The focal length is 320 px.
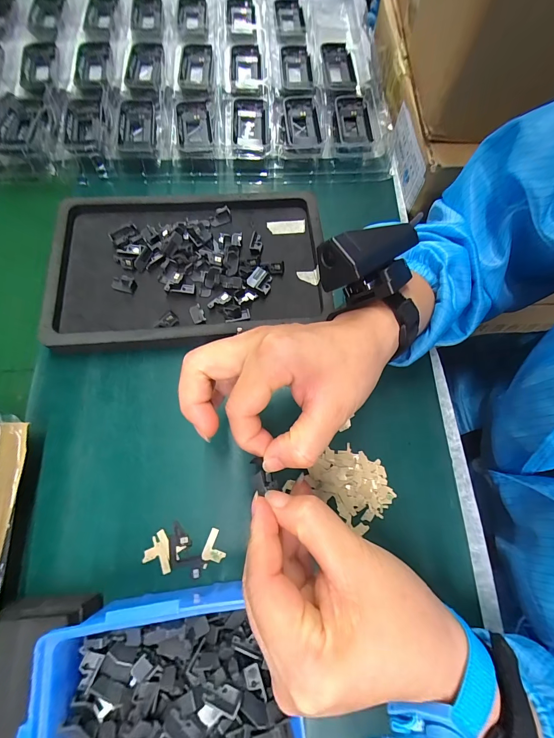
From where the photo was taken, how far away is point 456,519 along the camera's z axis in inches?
9.57

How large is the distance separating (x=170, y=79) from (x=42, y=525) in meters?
0.459

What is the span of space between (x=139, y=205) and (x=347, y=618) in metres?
0.355

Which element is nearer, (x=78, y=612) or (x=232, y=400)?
(x=232, y=400)

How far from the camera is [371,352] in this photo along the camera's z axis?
183 millimetres

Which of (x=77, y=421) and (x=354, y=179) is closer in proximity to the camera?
(x=77, y=421)

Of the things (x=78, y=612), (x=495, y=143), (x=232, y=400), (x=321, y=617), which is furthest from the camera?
(x=495, y=143)

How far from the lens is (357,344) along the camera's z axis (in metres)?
0.181

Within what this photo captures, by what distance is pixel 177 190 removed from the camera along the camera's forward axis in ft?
1.169

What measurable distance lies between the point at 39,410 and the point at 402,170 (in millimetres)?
431

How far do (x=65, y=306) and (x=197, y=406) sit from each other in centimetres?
19.2

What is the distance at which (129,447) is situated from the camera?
258 millimetres

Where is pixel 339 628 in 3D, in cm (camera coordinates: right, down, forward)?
(2.6, 10.5, 12.6)

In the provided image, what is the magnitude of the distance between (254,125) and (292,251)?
0.169m

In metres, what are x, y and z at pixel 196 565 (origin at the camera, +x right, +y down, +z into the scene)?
(-0.058, 0.144, 0.233)

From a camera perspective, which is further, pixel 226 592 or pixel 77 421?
pixel 77 421

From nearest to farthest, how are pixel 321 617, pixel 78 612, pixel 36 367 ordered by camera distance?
pixel 321 617, pixel 78 612, pixel 36 367

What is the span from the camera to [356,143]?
0.348 metres

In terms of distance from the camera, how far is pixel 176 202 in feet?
1.030

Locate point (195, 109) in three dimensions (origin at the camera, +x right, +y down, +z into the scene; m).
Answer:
(-0.088, -0.282, 0.351)

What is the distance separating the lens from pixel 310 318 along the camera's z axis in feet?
0.923

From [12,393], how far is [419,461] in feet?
1.143

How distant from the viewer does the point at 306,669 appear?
0.385 ft
